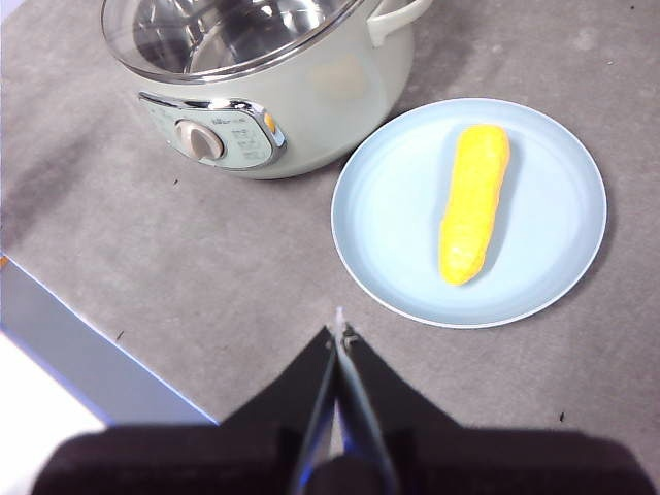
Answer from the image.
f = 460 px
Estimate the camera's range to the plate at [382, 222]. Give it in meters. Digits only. 0.383
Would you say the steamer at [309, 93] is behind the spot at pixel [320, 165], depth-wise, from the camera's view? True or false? false
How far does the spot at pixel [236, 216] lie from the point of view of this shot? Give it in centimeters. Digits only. 42.7
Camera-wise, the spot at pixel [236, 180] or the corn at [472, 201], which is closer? corn at [472, 201]
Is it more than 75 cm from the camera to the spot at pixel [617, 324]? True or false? false
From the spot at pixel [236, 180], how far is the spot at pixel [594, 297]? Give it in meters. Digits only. 0.316
